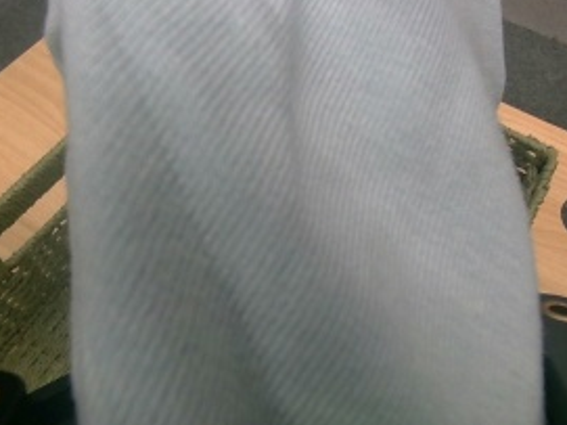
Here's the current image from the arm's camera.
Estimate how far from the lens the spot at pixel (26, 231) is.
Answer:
About 37.1 centimetres from the camera.
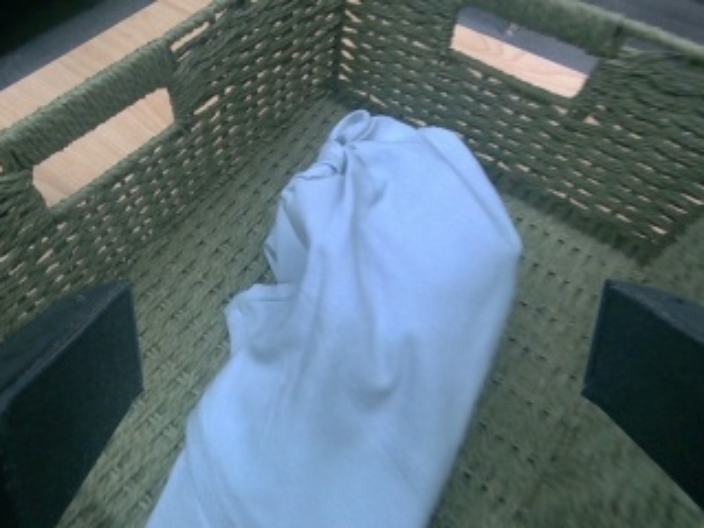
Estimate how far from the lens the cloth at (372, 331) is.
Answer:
About 18.2 centimetres from the camera.
